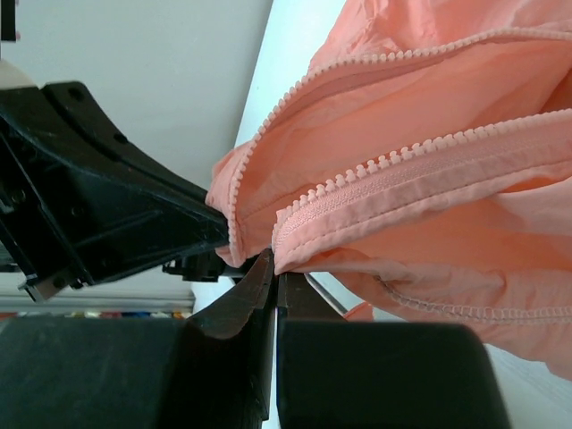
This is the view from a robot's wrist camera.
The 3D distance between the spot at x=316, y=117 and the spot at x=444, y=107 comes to 6.2 cm.
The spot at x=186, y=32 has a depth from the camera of 70.7 cm.
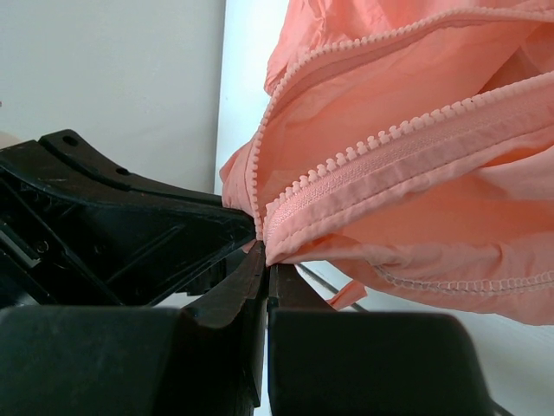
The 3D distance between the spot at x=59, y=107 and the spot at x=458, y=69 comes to 73.0 cm.
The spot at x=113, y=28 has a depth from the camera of 67.1 cm.
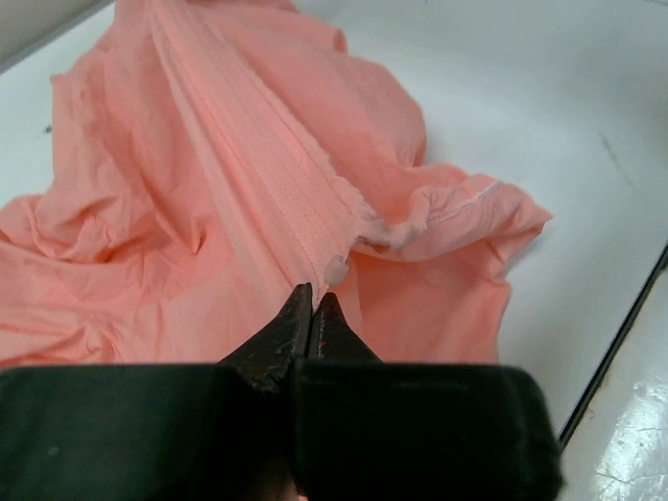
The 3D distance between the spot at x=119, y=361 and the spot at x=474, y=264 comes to 26.7 cm.
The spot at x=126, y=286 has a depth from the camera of 31.6 cm.
